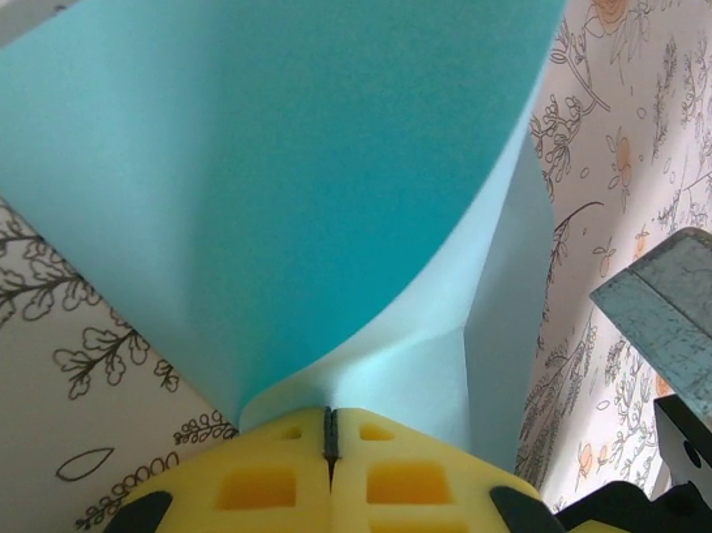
the light turquoise paper plane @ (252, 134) side relative to gripper (left/right) = left
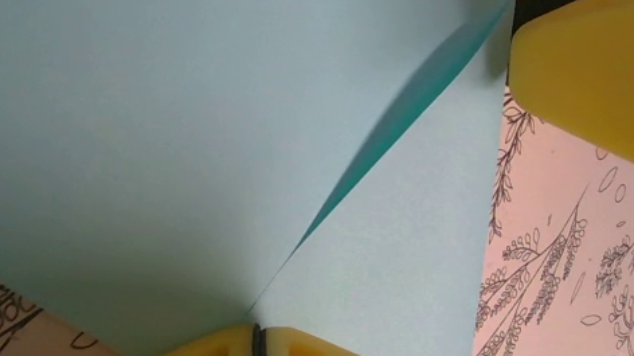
the light turquoise paper plane side relative to gripper (left/right) = left
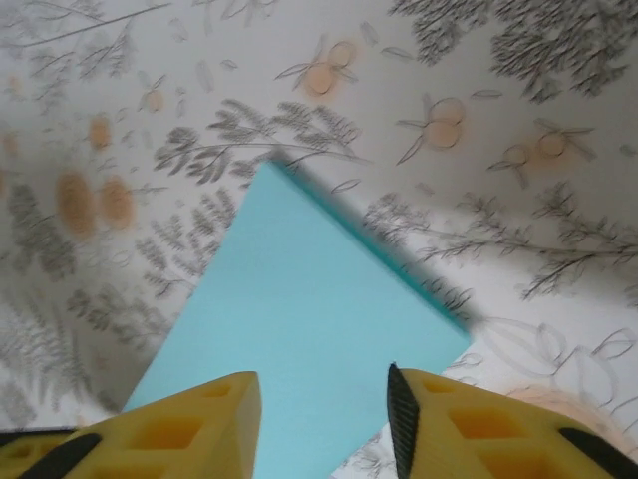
the turquoise paper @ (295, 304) side relative to gripper (left/right) = left
